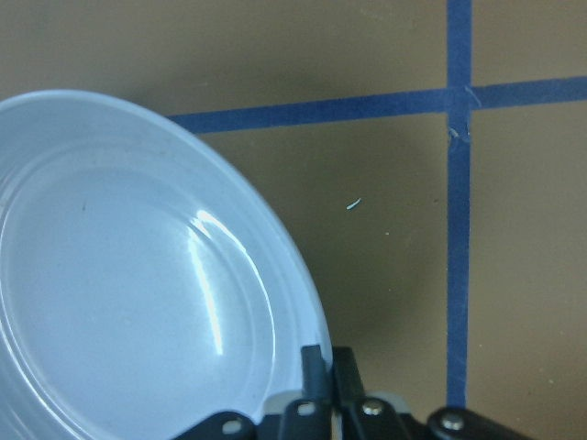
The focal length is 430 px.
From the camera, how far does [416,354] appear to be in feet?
0.733

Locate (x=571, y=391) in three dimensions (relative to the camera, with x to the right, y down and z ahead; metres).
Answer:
(0.140, 0.087, 0.214)

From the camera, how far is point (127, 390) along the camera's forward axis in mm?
207

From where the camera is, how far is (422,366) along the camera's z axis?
0.225 meters

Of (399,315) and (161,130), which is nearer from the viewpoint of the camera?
(161,130)

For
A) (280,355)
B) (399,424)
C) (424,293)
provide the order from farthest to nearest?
(424,293) → (280,355) → (399,424)

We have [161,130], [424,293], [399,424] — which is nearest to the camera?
[399,424]

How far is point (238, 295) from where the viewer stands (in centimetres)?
18.9

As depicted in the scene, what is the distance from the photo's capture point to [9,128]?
0.168 meters

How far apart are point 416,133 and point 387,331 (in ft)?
0.335

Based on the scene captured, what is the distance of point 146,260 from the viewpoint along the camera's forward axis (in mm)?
191

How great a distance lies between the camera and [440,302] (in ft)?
0.701

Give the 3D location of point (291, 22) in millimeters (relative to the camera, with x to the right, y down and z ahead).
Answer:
(-2, -89, 191)

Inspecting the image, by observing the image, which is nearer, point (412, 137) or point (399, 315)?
point (412, 137)

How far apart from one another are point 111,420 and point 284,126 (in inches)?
6.62

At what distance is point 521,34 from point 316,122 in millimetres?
93

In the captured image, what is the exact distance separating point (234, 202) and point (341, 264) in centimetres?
7.3

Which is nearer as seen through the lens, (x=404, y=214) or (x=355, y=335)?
(x=404, y=214)

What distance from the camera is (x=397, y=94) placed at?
0.629ft

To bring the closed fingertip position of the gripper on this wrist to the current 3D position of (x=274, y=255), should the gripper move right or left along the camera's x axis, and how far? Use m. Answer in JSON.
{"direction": "left", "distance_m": 0.020}

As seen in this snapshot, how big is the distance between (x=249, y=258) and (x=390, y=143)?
0.084 m

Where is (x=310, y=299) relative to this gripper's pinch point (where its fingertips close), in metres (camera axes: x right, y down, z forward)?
(-0.006, -0.026, 0.008)

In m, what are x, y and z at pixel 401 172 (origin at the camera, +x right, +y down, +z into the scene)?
(0.050, -0.022, 0.201)

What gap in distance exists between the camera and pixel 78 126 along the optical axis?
0.168 metres

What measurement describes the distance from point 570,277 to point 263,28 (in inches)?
7.21

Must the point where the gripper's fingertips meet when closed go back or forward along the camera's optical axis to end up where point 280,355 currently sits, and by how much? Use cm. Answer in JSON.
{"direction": "forward", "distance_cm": 2.8}

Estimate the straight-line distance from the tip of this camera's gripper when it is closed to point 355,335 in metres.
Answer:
0.070
